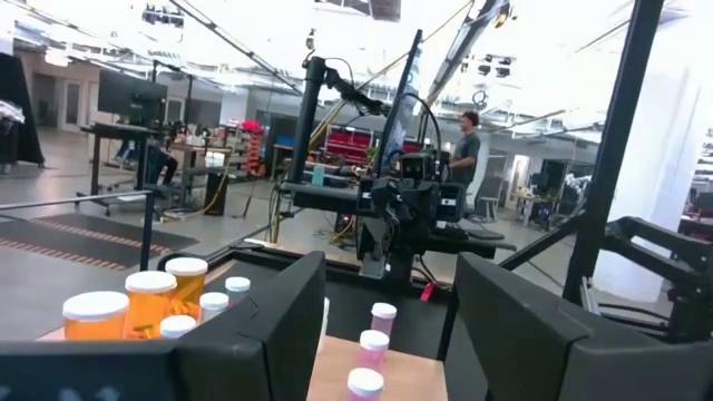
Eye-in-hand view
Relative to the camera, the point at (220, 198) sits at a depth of 370.8 cm.
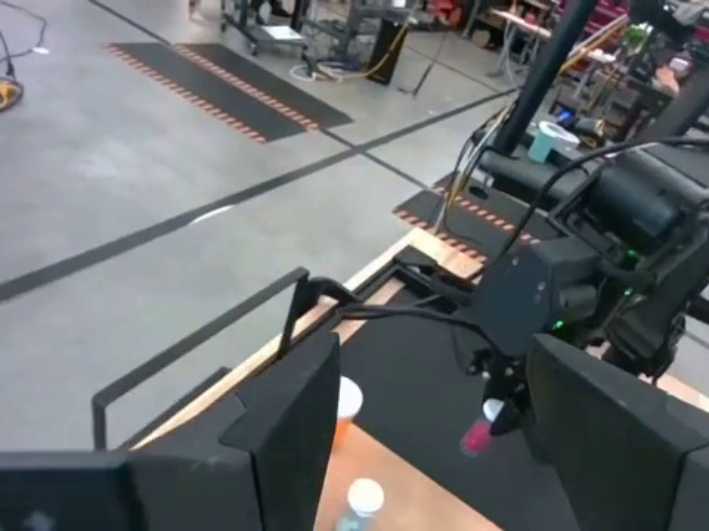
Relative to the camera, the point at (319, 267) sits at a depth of 210.2 cm.
